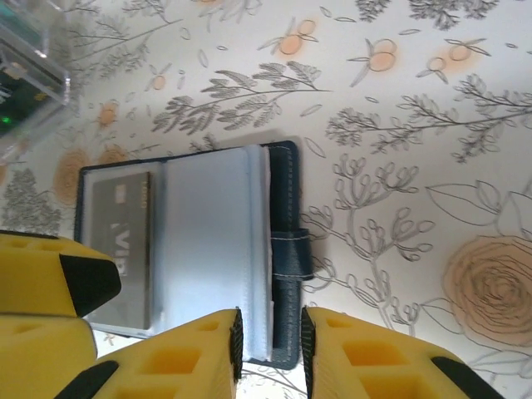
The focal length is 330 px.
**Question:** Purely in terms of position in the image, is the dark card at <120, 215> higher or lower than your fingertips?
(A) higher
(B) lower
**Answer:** (A) higher

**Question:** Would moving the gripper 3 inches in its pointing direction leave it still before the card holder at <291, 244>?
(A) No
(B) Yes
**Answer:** (A) No

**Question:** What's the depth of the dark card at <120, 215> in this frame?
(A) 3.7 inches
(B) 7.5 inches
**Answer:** (B) 7.5 inches

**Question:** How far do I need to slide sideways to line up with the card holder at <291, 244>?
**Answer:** Right: 0.4 inches.

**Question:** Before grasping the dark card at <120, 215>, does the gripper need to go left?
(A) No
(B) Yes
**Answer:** (B) Yes

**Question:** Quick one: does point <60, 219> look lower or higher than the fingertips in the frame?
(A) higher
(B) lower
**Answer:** (A) higher

